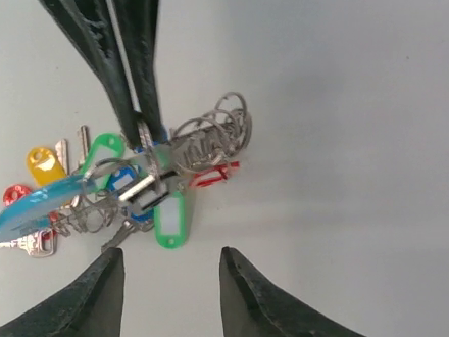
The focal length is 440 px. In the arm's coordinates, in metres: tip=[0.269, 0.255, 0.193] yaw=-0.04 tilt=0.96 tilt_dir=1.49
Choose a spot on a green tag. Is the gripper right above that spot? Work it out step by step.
Green tag: pixel (107, 147)
Spot straight below the gripper: (157, 246)
Gap right in the picture ≈ -0.037 m
Gap up in the picture ≈ 0.075 m
Picture right, in the arm's axes = (cos(yaw), sin(yaw)) = (cos(-0.04), sin(-0.04)) = (0.999, -0.040)
Picture up, in the arm's axes = (-sin(yaw), cos(yaw)) = (0.040, 0.999)
Move = gap right * picture right + gap up * picture up = -0.037 * (0.999, -0.040) + 0.075 * (0.040, 0.999) = (-0.034, 0.076) m
New position = tip + move = (0.269, 0.255) + (-0.034, 0.076) = (0.235, 0.331) m
Length of the move = sqrt((-0.034)^2 + 0.076^2) = 0.083 m
Lined up (within 0.02 m)? 0.083 >= 0.02, so no
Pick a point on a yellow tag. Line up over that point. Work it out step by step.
Yellow tag: pixel (44, 167)
Spot straight below the gripper: (157, 246)
Gap right in the picture ≈ -0.084 m
Gap up in the picture ≈ 0.060 m
Picture right, in the arm's axes = (cos(yaw), sin(yaw)) = (cos(-0.04), sin(-0.04)) = (0.999, -0.040)
Picture up, in the arm's axes = (-sin(yaw), cos(yaw)) = (0.040, 0.999)
Move = gap right * picture right + gap up * picture up = -0.084 * (0.999, -0.040) + 0.060 * (0.040, 0.999) = (-0.082, 0.063) m
New position = tip + move = (0.269, 0.255) + (-0.082, 0.063) = (0.187, 0.318) m
Length of the move = sqrt((-0.082)^2 + 0.063^2) = 0.103 m
Lined up before the move (within 0.02 m)? 0.103 >= 0.02, so no
